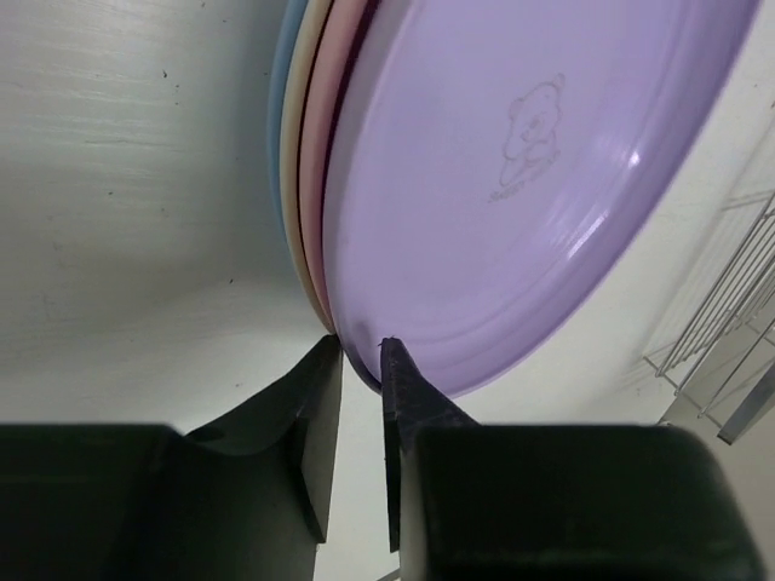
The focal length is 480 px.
- Do I correct left or right to get aligned with the purple plate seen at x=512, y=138?
- right
- Forward distance along the tool axis, fingertips to the purple plate, in inches?
- about 3 inches
